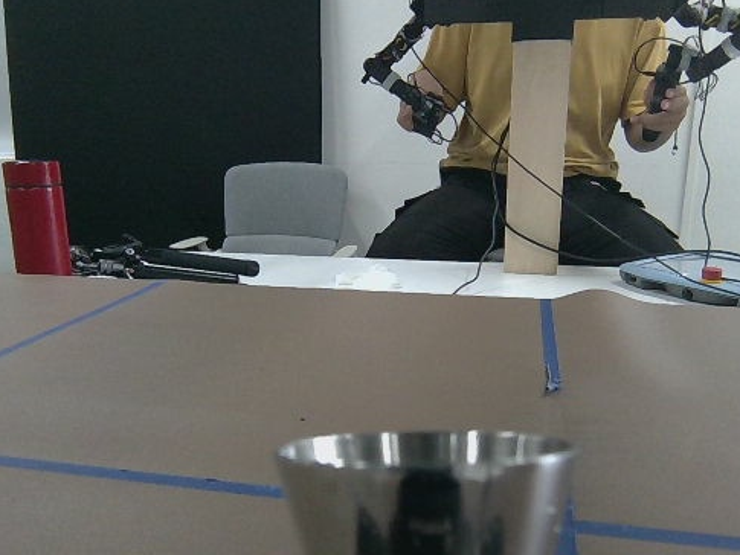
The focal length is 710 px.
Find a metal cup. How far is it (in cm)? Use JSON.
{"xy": [426, 528], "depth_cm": 17.7}
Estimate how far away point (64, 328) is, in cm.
60.5
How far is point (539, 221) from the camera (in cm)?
125.5
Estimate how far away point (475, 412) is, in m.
0.43
